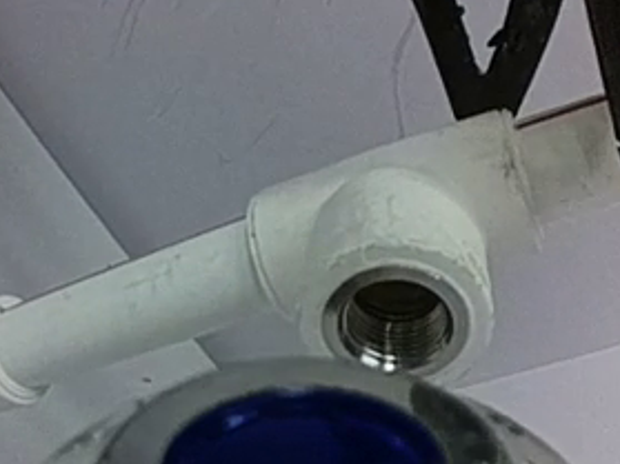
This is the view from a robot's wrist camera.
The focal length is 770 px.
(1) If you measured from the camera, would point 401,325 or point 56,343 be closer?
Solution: Point 401,325
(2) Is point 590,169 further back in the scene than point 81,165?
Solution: No
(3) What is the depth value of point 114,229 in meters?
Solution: 0.651 m
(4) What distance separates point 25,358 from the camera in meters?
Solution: 0.200 m
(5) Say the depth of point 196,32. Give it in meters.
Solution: 0.537 m
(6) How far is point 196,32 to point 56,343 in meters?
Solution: 0.381 m
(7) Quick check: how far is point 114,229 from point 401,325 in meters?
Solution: 0.537 m
